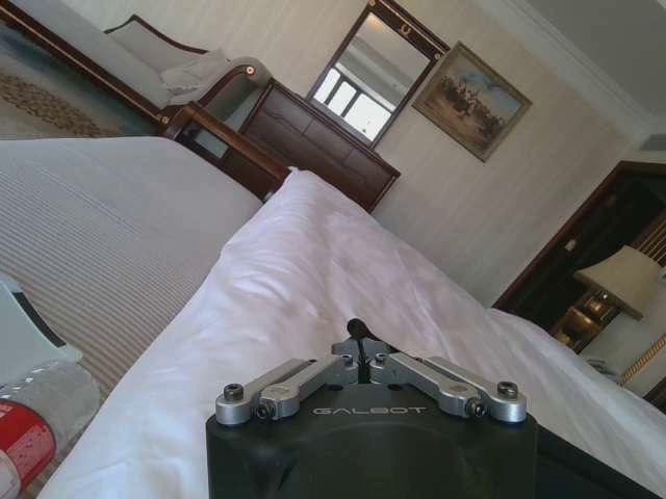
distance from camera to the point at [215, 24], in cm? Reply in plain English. The point at [215, 24] is at a depth of 318.0 centimetres.
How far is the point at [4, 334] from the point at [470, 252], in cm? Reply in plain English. The segment joining the point at [4, 334] and the point at [470, 252] has a length of 368.6 centimetres.
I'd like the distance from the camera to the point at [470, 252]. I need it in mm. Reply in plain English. The distance between the lens and the point at [470, 252] is 3729 millimetres.
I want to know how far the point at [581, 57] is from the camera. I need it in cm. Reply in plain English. The z-distance from the camera to the point at [581, 57] is 325.9 centimetres.
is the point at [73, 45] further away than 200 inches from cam no
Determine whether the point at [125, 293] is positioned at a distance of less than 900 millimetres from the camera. yes
